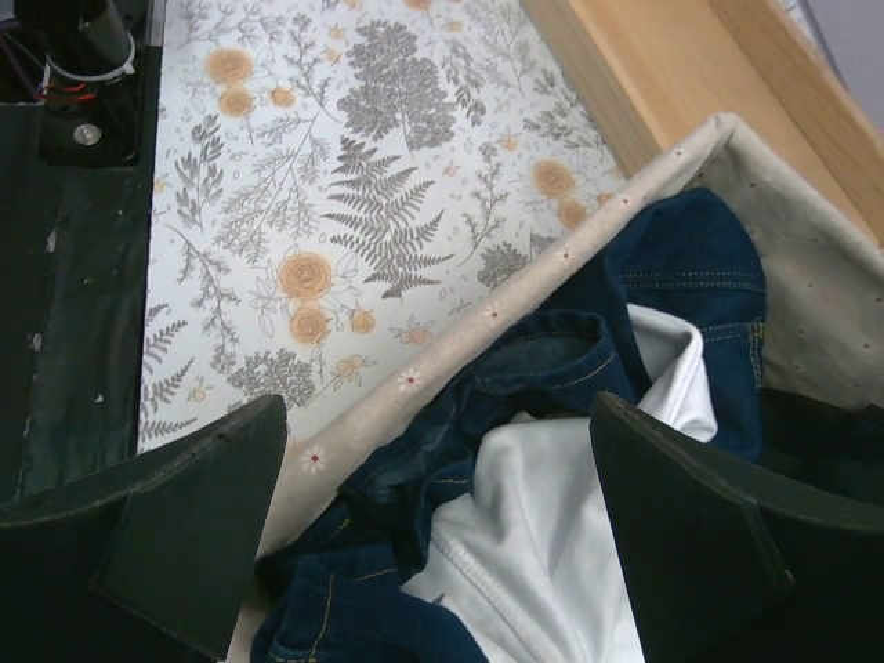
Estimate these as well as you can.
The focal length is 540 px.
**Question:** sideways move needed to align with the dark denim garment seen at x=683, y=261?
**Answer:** It's 14.4 cm right.

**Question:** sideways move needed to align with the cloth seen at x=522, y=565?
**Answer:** It's 4.1 cm right.

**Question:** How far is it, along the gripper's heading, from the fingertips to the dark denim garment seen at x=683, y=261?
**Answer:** Around 16.1 cm forward.

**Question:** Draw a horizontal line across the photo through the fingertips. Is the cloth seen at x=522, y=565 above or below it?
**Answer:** In the photo, the cloth seen at x=522, y=565 is below the fingertips.

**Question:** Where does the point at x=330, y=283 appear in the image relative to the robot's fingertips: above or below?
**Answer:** The point at x=330, y=283 appears above the robot's fingertips in the image.

